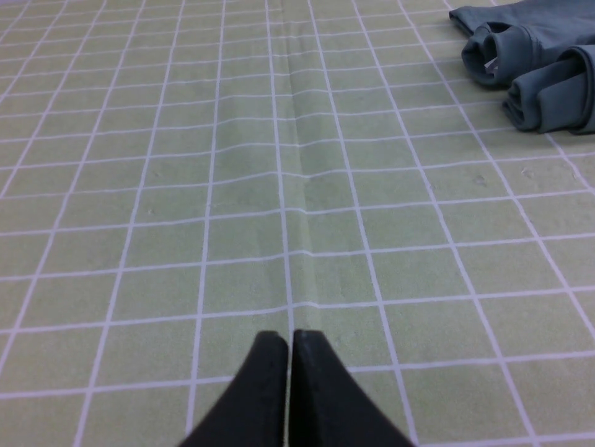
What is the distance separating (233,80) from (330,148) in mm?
140

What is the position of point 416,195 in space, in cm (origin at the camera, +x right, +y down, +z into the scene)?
(7.5, -1.7, 35.8)

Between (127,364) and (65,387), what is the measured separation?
0.097 ft

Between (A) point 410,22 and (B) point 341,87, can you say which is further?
(A) point 410,22

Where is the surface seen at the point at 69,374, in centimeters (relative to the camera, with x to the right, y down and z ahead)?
(-11.0, 7.2, 26.6)

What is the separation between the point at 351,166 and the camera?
1.267ft

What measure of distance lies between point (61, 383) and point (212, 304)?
0.269 feet

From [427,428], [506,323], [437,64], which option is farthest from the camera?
[437,64]

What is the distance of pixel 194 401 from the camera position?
252 millimetres

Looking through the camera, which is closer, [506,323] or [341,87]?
[506,323]

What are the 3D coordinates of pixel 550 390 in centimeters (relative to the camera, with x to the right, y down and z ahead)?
(11.1, 7.3, 25.0)

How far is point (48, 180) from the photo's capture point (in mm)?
390

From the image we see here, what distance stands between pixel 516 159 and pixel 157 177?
244 millimetres

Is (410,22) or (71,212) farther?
(410,22)

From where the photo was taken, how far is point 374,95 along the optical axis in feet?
1.52

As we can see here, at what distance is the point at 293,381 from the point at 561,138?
0.36m

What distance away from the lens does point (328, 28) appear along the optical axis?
0.57 meters

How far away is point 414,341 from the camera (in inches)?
10.75

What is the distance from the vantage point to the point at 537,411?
0.24 m

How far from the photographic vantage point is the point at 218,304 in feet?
0.97

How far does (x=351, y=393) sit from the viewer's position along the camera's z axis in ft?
0.29

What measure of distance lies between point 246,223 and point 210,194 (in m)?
0.04

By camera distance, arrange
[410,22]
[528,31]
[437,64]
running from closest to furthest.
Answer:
[528,31]
[437,64]
[410,22]
